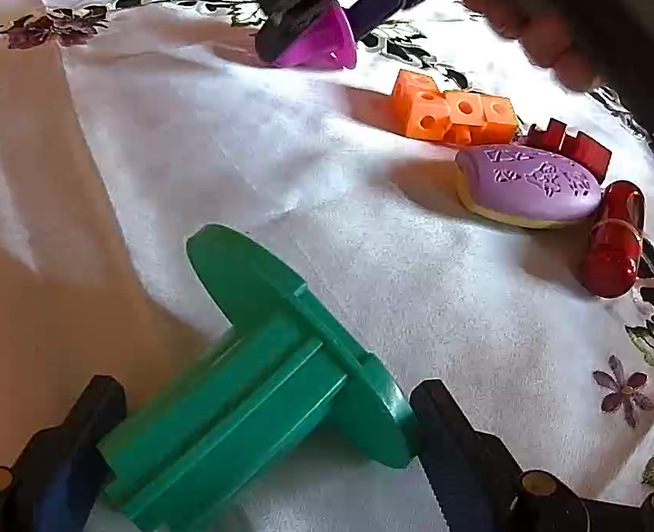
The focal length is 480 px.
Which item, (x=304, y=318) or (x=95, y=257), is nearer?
(x=304, y=318)

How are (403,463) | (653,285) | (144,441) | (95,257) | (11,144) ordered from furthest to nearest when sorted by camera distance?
(653,285) → (11,144) → (95,257) → (403,463) → (144,441)

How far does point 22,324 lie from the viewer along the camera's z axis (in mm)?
119

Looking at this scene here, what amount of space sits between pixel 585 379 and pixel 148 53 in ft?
0.857

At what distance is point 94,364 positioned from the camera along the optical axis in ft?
0.387

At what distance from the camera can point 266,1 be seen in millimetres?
154

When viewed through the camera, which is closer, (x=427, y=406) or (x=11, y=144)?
(x=427, y=406)

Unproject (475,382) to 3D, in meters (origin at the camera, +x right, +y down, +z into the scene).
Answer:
(0.047, 0.036, 0.142)

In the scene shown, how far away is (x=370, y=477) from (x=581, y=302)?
0.381ft

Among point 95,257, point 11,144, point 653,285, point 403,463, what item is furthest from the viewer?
point 653,285

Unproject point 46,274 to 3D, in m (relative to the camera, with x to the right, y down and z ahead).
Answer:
(-0.088, 0.003, 0.132)

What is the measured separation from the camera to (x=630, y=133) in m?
0.304

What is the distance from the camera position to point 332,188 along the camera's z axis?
0.620 feet

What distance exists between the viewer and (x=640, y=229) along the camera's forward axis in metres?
0.180

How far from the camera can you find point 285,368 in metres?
0.095

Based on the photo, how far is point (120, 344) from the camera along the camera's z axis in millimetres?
124

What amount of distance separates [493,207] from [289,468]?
12.8 cm

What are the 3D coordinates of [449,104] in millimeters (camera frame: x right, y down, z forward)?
(61, -77, 218)

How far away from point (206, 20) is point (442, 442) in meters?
0.283

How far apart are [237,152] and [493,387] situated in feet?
0.436

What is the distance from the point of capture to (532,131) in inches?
8.64

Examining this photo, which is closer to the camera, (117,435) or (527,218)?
(117,435)

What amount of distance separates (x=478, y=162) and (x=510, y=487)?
0.463ft
